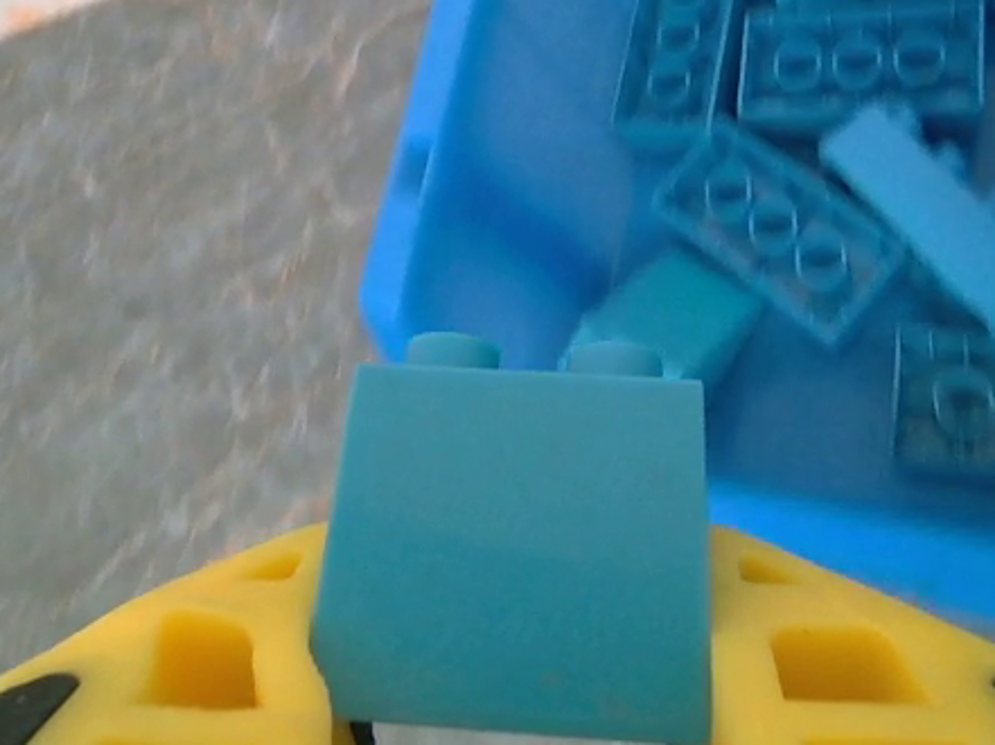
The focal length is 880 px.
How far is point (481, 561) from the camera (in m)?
0.071
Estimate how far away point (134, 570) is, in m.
0.323
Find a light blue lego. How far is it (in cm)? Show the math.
Pixel: (517, 567)
Opposite edges: (331, 527), (707, 547)
Apparent size = √((707 − 331)² + (547 − 527)²) = 377 px
Actual size ≈ 3.1 cm
Depth = focal length × actual size / apparent size = 880 × 3.1 / 377 = 7.2 cm
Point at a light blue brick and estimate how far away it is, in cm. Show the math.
Pixel: (750, 206)
Opposite edges: (686, 156), (874, 300)
Apparent size = √((874 − 686)² + (300 − 156)²) = 237 px
Actual size ≈ 6.5 cm
Depth = focal length × actual size / apparent size = 880 × 6.5 / 237 = 24.1 cm
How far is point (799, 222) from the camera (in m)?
0.238
